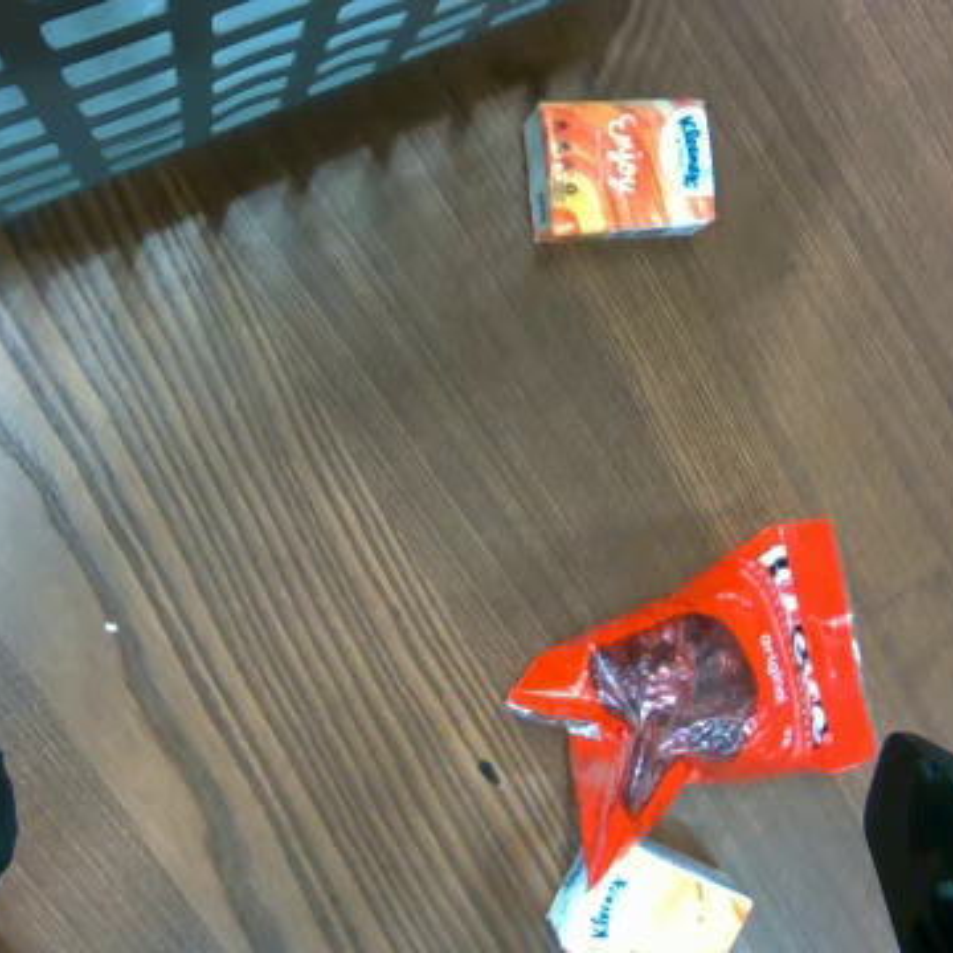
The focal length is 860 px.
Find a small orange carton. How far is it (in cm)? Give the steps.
Location: (618, 154)
Opposite edges: (531, 171), (711, 165)
Size in pixels = sqrt((711 - 531)^2 + (171 - 165)^2) = 180 px
Actual size ≈ 7.6 cm
Distance = focal length * actual size / size in pixels = 860 * 7.6 / 180 = 36.3 cm
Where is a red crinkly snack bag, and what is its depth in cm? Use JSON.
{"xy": [708, 689], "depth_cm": 34.2}
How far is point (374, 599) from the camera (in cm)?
35.8
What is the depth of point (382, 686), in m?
0.359
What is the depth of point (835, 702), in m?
0.373
